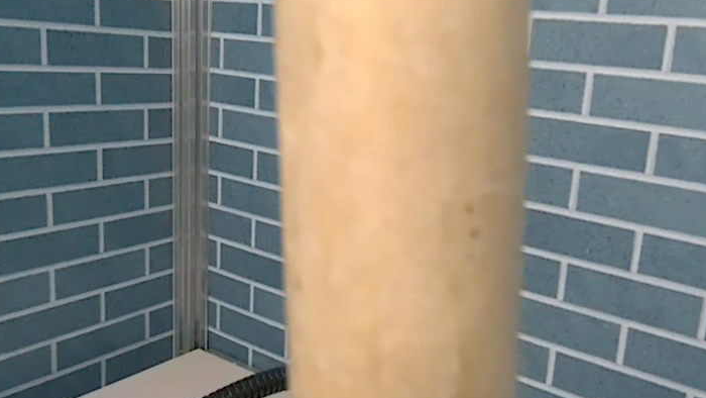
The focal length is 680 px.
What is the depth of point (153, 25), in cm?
83.1
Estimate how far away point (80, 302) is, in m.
0.807
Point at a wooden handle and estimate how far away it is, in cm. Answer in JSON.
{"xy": [400, 41], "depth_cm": 5.3}
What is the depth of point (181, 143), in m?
0.881
